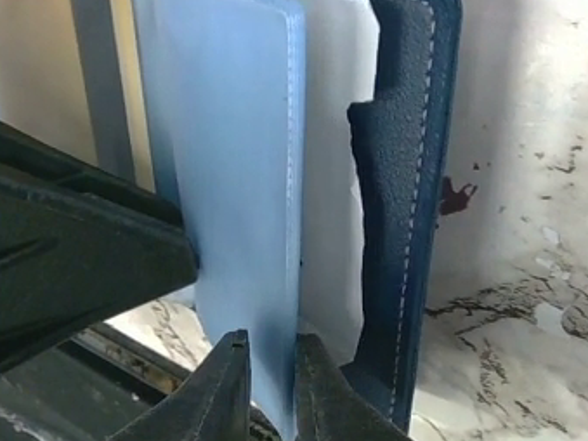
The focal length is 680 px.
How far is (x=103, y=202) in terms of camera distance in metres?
0.156

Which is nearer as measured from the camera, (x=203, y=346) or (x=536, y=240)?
(x=536, y=240)

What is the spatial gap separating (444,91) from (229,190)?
0.165 feet

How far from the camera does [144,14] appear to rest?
0.157 metres

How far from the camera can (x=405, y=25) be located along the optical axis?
0.392 feet

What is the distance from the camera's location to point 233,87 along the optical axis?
0.442 ft

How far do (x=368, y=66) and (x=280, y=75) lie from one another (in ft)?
0.053

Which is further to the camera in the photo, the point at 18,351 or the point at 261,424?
the point at 261,424

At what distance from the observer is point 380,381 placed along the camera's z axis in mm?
155

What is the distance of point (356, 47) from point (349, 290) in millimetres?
52

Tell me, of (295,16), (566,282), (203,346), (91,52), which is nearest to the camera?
(295,16)

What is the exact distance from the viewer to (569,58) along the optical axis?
0.393ft

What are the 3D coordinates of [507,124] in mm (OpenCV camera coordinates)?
(41, -18, 131)

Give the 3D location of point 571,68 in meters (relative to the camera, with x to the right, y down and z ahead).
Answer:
(0.049, -0.027, 0.120)

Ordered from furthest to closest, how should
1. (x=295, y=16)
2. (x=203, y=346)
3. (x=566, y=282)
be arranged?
(x=203, y=346), (x=566, y=282), (x=295, y=16)

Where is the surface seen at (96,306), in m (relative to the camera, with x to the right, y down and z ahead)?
(-0.047, 0.020, 0.160)

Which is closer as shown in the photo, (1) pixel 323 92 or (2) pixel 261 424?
(1) pixel 323 92

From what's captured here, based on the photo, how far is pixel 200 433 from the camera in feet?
0.292

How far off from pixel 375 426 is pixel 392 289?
0.054 meters

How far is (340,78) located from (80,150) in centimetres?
9.1

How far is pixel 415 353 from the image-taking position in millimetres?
149

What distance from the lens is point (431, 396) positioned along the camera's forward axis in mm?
170

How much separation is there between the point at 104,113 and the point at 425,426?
0.382ft
